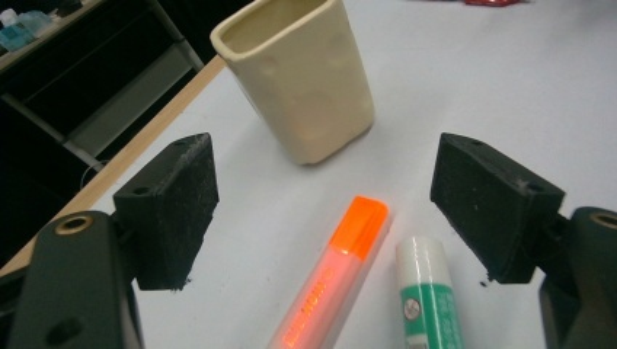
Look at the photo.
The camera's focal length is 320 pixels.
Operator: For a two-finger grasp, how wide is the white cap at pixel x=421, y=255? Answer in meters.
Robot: Just about 0.023 m.
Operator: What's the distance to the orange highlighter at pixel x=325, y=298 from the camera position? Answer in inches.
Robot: The camera is 6.9 in from the orange highlighter at pixel x=325, y=298.
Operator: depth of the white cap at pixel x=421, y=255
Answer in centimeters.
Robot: About 15.7 cm from the camera.
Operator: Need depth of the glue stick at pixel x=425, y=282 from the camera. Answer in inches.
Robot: Estimated at 5.8 in.
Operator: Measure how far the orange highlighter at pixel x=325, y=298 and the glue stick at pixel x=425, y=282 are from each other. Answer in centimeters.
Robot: roughly 5.6 cm
